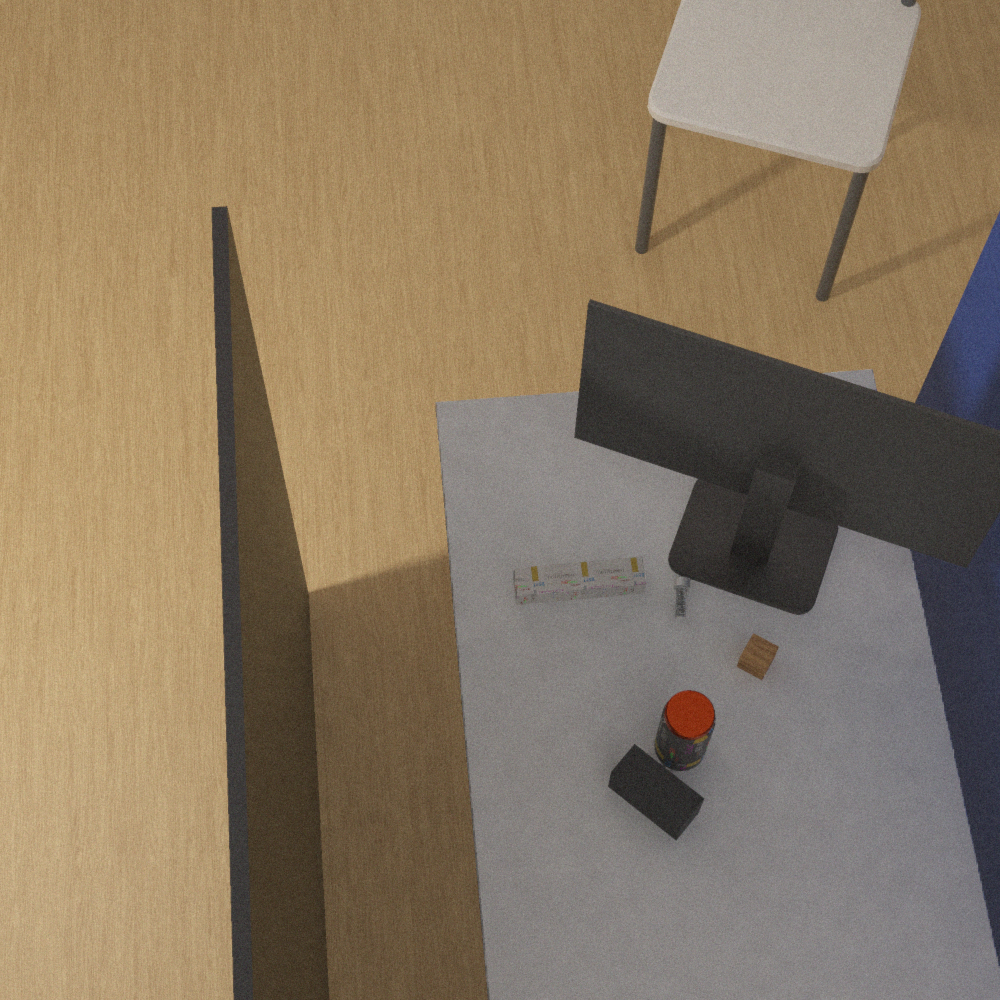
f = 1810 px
Q: Does the box @ (655, 792) lie beyond 3.1 m of the camera? True or false?
A: false
Q: How far does the cube @ (757, 656) lie from the point of view of this shot? Tell me briefly.
A: From the viewpoint of this photo, the cube @ (757, 656) is 2.52 m away.
Q: Estimate the camera's range to the spot at (764, 571). Tell me briefly.
A: From the lens, the spot at (764, 571) is about 2.61 m away.
Q: How far off is the jar @ (684, 730) from whoever took this picture? Tell me briefly.
A: The estimated depth of the jar @ (684, 730) from the camera is 2.37 m.
Q: Does the spot at (695, 802) fall at a range of less than 2 m from the camera? True or false?
A: false
Q: Give the 3D distance separating the spot at (695, 802) and the jar @ (684, 730). Tell me briefly.
A: Going straight from the spot at (695, 802) to the jar @ (684, 730) covers 0.11 m.
